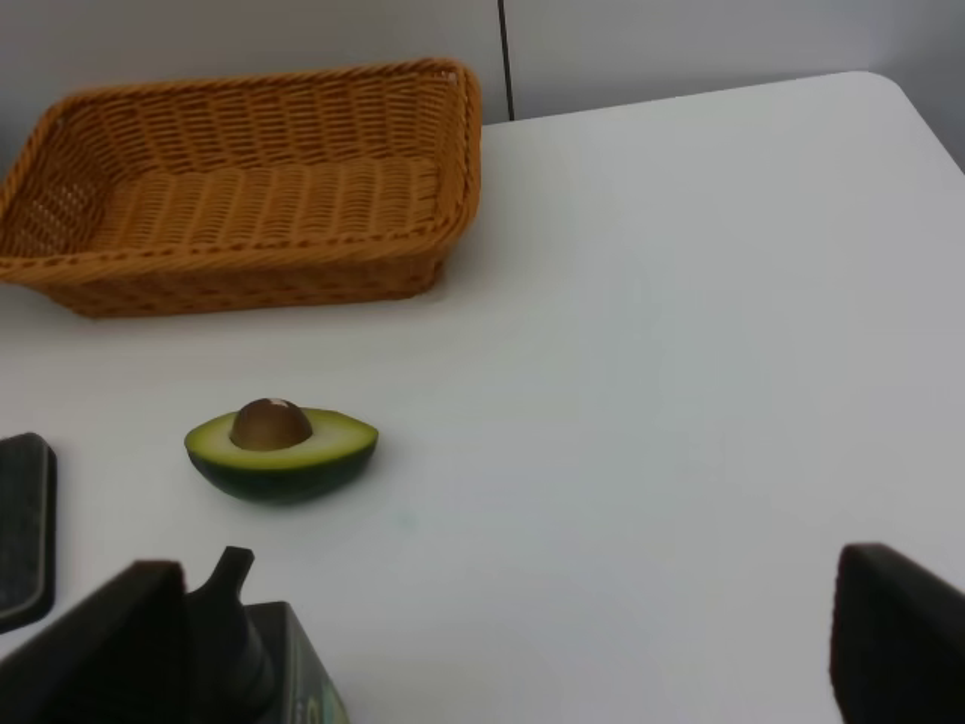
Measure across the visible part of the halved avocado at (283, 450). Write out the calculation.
Actual size ~ 8.7 cm
Endpoints: (187, 450), (373, 450)
Apparent size = 373 - 187 = 186 px
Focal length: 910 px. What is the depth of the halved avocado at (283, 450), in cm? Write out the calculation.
Distance from the camera = focal length * actual size / apparent size = 910 * 8.7 / 186 = 42.6 cm
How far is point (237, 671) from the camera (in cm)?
26.6
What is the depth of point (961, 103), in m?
0.693
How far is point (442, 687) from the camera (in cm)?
38.7
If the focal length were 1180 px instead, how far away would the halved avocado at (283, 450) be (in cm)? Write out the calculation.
Distance from the camera = focal length * actual size / apparent size = 1180 * 8.7 / 186 = 55.2 cm
